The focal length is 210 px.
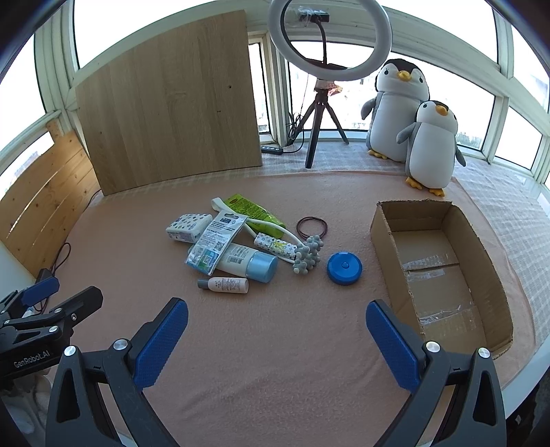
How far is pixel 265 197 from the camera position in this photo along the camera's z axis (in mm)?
411

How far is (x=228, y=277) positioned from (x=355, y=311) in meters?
0.181

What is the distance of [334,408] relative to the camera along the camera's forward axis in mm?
170

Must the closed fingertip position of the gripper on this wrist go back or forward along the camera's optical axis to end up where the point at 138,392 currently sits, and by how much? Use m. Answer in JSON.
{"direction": "back", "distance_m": 0.087}

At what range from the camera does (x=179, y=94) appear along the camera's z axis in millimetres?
371

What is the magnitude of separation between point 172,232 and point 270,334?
0.765 feet

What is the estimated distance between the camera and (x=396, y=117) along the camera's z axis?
38.9cm

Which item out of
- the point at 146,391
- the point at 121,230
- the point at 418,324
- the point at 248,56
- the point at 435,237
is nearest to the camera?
the point at 418,324

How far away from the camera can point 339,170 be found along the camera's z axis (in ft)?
1.501

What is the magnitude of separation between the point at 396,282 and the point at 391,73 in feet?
1.569

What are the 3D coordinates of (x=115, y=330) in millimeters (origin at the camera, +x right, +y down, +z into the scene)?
(-256, 147, 242)

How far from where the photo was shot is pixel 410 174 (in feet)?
1.298

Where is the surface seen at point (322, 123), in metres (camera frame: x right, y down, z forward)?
(0.139, -0.346, 0.558)

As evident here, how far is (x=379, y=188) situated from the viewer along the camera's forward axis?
40.1cm

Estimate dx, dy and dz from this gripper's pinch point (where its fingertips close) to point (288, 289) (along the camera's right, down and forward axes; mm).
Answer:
(16, 31, 149)

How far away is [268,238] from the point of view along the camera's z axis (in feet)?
1.046

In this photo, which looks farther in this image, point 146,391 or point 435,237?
point 435,237

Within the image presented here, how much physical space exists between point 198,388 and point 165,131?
0.536 m

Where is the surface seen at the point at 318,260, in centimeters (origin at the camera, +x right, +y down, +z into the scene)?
(5.9, 3.0, 28.9)

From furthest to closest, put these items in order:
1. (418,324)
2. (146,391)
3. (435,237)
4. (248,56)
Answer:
(248,56) > (435,237) > (146,391) > (418,324)

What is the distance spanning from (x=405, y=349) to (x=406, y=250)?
0.904 ft

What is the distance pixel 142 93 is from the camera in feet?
1.163

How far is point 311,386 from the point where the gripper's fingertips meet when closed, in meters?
0.147

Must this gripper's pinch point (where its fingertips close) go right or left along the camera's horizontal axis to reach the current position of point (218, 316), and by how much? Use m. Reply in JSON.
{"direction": "left", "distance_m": 0.077}

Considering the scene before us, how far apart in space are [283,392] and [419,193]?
1.490 feet

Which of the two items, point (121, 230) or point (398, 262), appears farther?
point (121, 230)

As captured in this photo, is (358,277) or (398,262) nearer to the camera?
(398,262)
